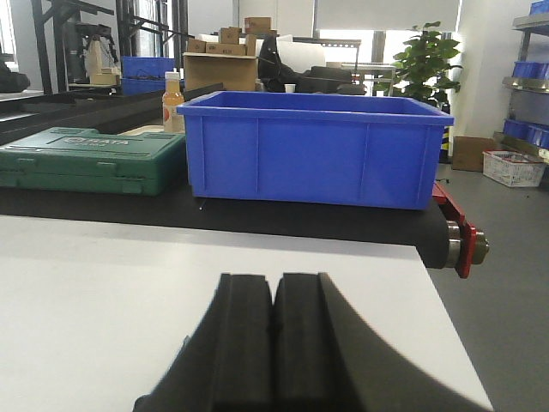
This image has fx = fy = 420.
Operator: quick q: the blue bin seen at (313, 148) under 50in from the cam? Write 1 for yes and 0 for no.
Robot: 1
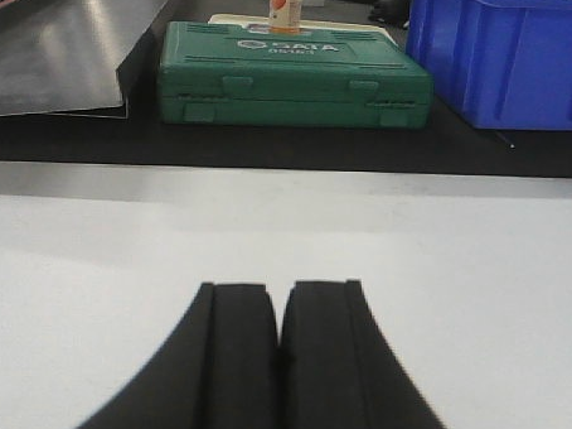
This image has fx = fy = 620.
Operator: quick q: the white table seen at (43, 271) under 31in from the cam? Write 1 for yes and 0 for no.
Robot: 1
